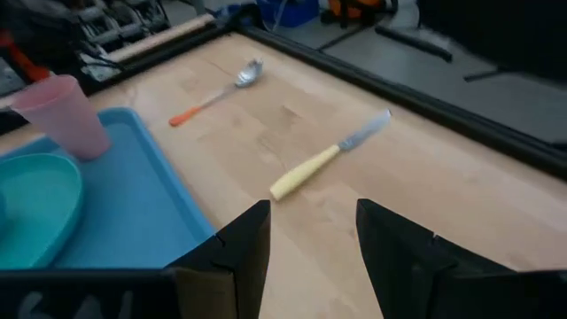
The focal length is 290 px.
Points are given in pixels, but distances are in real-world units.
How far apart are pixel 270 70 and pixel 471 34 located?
2.019m

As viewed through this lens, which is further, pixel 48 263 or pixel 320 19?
pixel 320 19

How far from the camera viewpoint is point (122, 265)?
31.0 centimetres

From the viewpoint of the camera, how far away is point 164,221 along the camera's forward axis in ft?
1.128

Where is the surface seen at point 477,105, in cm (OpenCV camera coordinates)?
(110.0, -31.4, 161.4)

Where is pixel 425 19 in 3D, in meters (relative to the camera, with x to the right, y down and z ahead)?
(1.165, -1.175, 2.345)

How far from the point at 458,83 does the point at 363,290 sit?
1927mm

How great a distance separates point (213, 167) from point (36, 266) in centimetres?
21.2

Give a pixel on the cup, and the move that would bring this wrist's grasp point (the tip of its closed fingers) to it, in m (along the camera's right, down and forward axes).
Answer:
(64, 113), offset (-0.306, -0.082, 0.269)

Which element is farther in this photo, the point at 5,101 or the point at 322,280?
the point at 5,101

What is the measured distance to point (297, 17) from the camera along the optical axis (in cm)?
268.9

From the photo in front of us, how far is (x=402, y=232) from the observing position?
76 mm

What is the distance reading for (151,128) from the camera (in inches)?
18.88

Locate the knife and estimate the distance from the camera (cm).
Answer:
(328, 158), 37.2 cm

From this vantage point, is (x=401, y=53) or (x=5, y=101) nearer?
(x=5, y=101)

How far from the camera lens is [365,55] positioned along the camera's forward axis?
2.193 m

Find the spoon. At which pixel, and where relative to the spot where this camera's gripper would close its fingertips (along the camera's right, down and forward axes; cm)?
[249,73], offset (-7.6, -17.8, 41.4)

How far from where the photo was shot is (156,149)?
0.404 metres

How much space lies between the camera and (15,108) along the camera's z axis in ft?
1.209

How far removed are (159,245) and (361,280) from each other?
222mm
